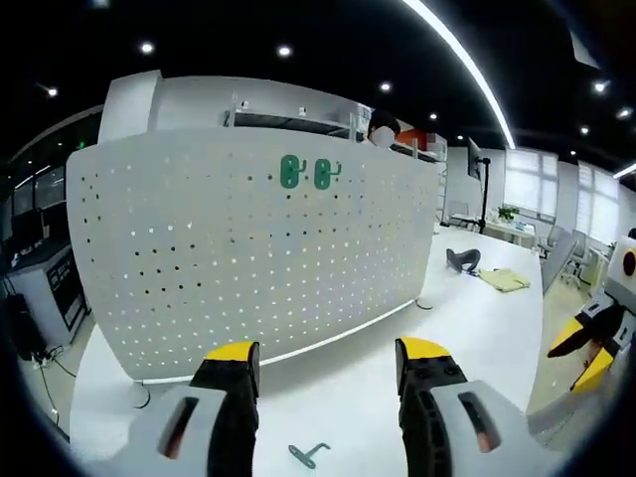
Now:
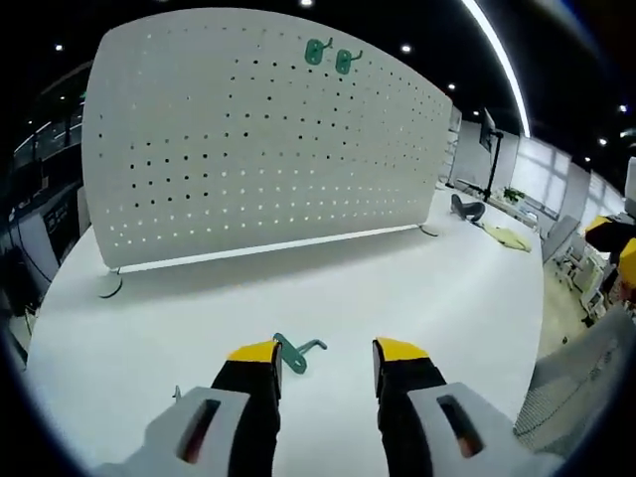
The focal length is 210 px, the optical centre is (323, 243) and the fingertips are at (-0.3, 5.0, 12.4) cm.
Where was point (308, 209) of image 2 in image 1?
[305, 314]
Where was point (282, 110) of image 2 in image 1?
[266, 232]
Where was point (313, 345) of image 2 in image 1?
[319, 447]
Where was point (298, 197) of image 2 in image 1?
[294, 305]
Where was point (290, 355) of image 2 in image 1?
[303, 460]
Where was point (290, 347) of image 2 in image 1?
[302, 454]
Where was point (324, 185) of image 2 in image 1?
[318, 290]
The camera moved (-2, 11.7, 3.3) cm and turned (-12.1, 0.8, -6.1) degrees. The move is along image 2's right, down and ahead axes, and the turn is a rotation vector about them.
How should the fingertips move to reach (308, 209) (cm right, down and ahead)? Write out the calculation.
Same point in image 1: (305, 314)
Lens distortion: too large to triangulate
Depth by eye ≈ 33.3 cm
Right of the camera = (x - centre x) × depth / focal length = (308 - 323) × 33.3 / 210 = -2.4 cm
Down from the camera = (y - centre y) × depth / focal length = (209 - 243) × 33.3 / 210 = -5.4 cm
From the fingertips = (right, down, depth) - fingertips = (-2.4, -5.4, 33.3) - (-0.3, 5.0, 12.4) = (-2.1, -10.4, 20.9) cm
If I closed now, would that point be between the fingertips? no
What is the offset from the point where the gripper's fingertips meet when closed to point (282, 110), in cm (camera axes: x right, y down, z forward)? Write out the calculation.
Same point in image 1: (266, 232)
Lens distortion: too large to triangulate
Depth by eye ≈ 23.3 cm
Right of the camera ≈ -5.3 cm
Down from the camera ≈ -17.5 cm
From the fingertips = (right, down, depth) - fingertips = (-5.3, -17.5, 23.3) - (-0.3, 5.0, 12.4) = (-5.0, -22.5, 10.9) cm
If I closed now, would that point be between the fingertips? no
